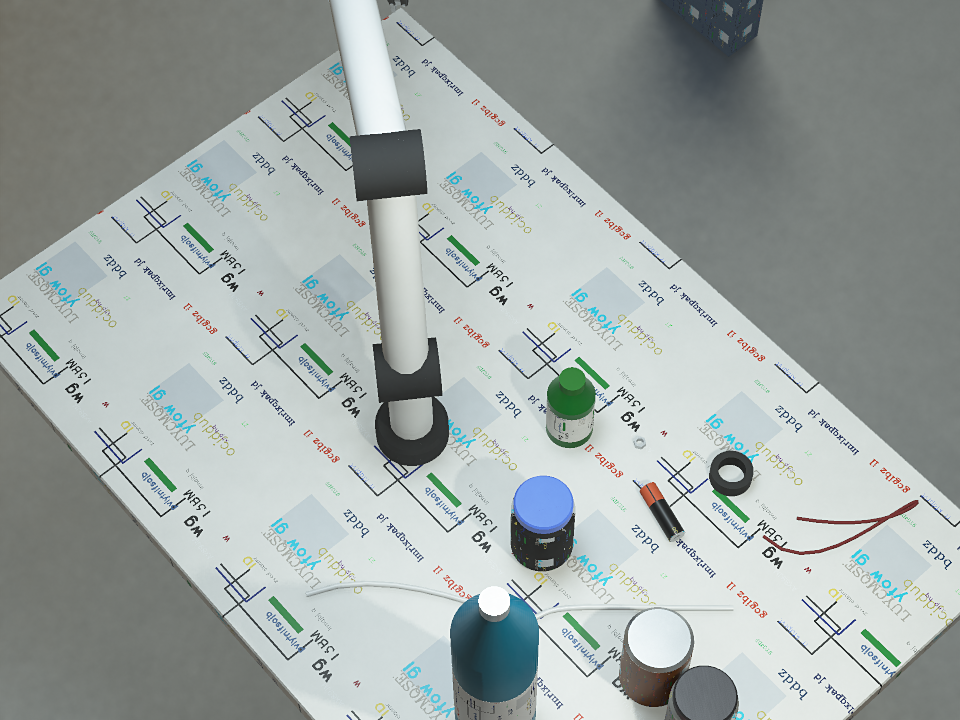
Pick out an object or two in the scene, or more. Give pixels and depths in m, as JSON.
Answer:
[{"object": "bottle", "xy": [570, 408], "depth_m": 2.265}]

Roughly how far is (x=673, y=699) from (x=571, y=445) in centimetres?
37.3

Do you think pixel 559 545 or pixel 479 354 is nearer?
pixel 559 545

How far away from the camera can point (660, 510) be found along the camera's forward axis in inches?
89.56

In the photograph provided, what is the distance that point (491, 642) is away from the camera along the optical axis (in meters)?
1.932

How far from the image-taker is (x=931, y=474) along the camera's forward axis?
10.640 feet

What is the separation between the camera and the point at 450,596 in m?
2.240

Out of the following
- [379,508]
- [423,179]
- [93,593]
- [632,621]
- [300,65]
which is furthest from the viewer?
[300,65]

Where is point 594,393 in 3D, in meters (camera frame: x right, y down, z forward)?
(0.130, 0.038, 2.280)

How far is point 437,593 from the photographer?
224.2 cm

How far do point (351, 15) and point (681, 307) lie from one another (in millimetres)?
584

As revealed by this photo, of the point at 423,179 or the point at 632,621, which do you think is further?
the point at 632,621

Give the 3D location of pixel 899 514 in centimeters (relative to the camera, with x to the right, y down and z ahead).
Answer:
(47.9, 17.6, 228.8)

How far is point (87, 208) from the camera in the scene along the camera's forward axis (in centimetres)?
352.0

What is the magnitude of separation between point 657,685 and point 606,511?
0.251m

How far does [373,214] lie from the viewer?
2015 millimetres

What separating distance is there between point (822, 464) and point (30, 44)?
77.84 inches

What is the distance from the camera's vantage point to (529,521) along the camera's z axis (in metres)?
2.168
